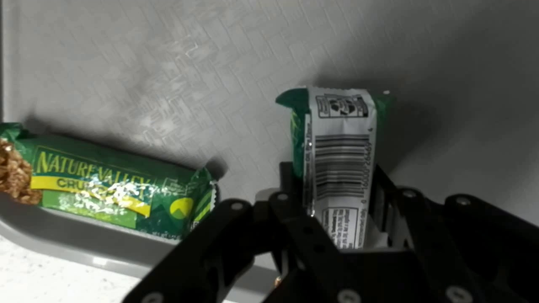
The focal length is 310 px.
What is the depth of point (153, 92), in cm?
17.6
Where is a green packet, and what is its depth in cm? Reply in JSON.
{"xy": [68, 175], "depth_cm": 16.6}
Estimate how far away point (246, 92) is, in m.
0.173
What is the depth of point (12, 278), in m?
0.226
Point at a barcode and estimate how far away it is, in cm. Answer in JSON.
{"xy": [343, 150], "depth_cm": 14.0}
